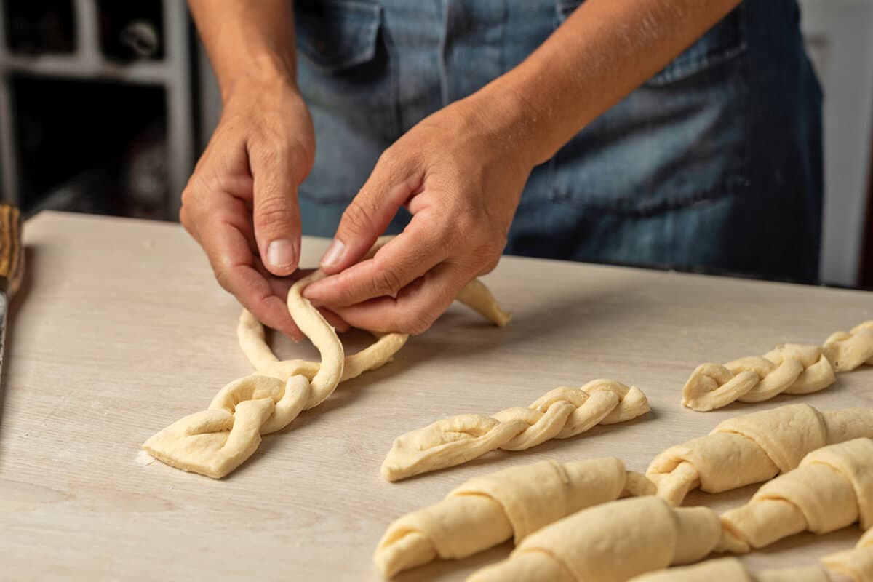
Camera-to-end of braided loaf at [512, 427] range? 0.754 metres
